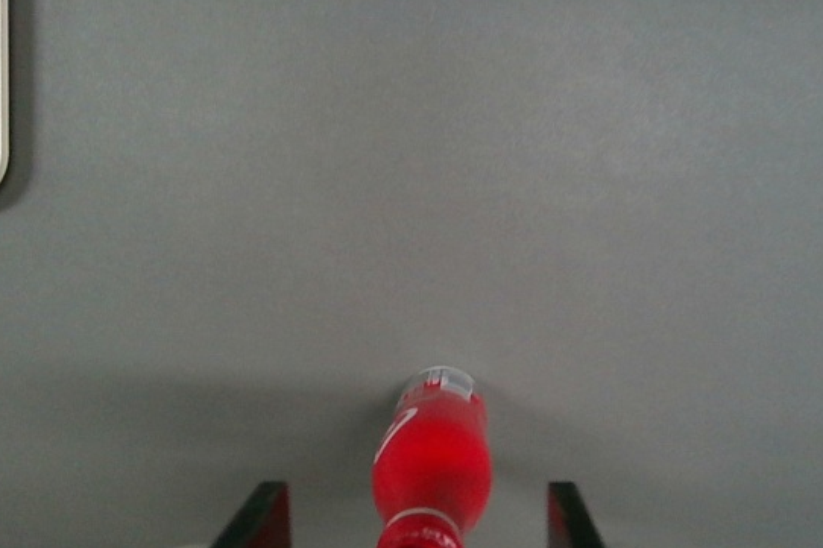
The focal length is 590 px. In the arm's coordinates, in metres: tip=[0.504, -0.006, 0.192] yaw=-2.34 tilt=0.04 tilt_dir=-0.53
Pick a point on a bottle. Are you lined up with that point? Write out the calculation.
Bottle: pixel (430, 462)
Where the gripper would land: (431, 391)
Gap right in the image ~ 0.002 m
Gap up in the image ~ -0.013 m
Image right, in the arm's axes = (cos(yaw), sin(yaw)) = (cos(-2.34), sin(-2.34)) = (-0.696, -0.718)
Image up, in the arm's axes = (-sin(yaw), cos(yaw)) = (0.718, -0.696)
Move = gap right * image right + gap up * image up = 0.002 * (-0.696, -0.718) + (-0.013) * (0.718, -0.696) = (-0.011, 0.008) m
Goal = tip + move = (0.504, -0.006) + (-0.011, 0.008) = (0.493, 0.002) m
Distance to move = sqrt((-0.011)**2 + 0.008**2) = 0.014 m
Lined up (within 0.02 m)? 0.014 < 0.02, so yes
